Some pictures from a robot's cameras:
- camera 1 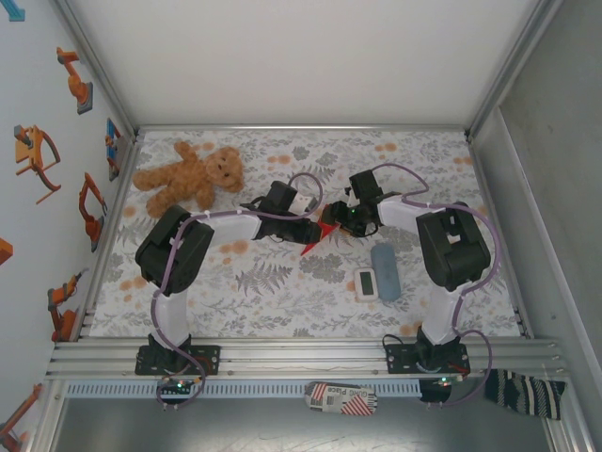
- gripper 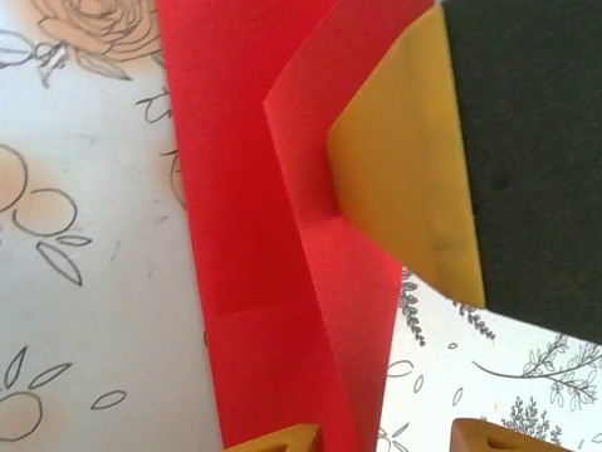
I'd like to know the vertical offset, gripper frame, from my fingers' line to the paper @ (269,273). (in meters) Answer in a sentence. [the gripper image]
For the arm to point straight at the paper @ (269,273), its up/down shift in the gripper's own frame is 0.020 m up.

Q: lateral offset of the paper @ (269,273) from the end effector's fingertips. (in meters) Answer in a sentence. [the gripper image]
The TCP must translate sideways to align with the paper @ (269,273), by 0.027 m left.

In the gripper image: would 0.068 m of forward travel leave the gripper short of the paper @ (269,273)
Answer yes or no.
No.

